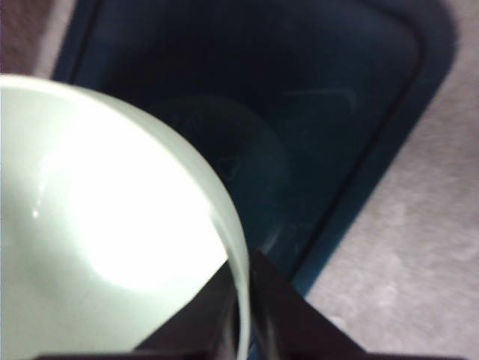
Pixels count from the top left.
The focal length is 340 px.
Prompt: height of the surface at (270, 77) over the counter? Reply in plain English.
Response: Its height is 0.00 metres.

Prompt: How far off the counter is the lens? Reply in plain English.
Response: It's 0.16 metres up.

